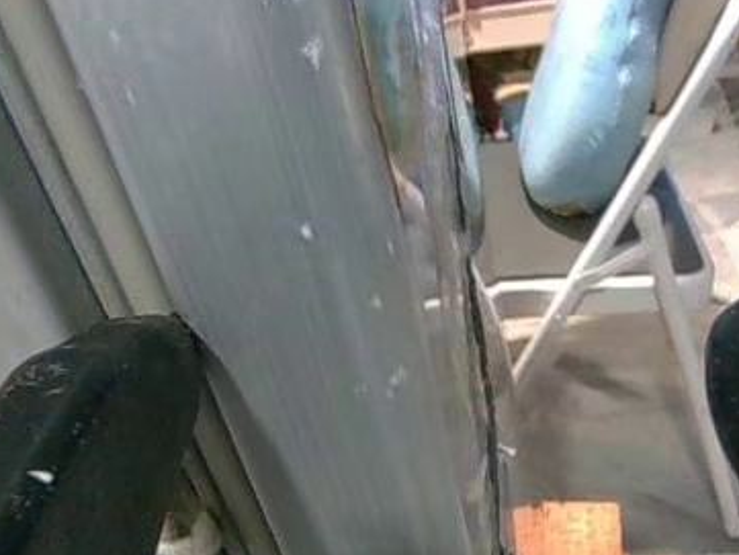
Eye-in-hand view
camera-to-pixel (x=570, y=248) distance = 92.4 centimetres.
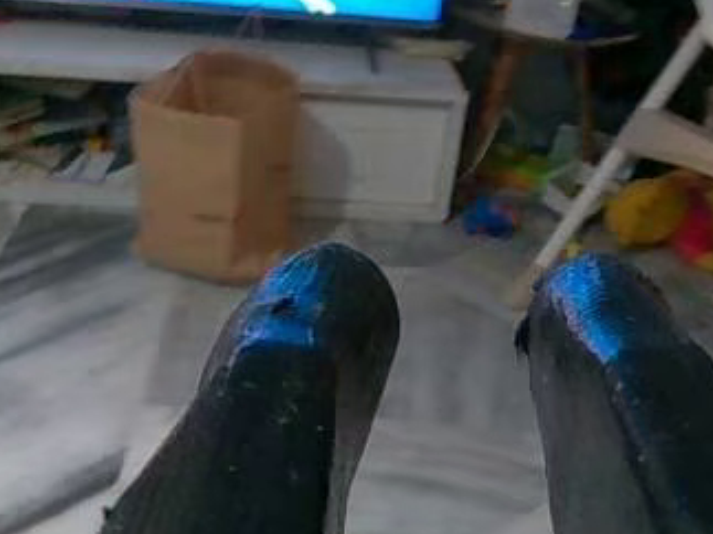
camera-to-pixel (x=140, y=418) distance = 125.6 centimetres.
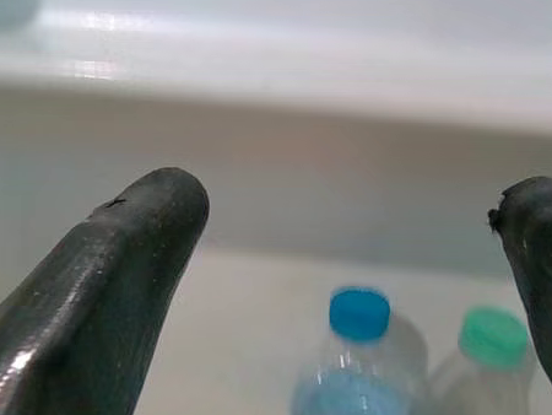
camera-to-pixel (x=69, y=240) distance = 7.8 centimetres.
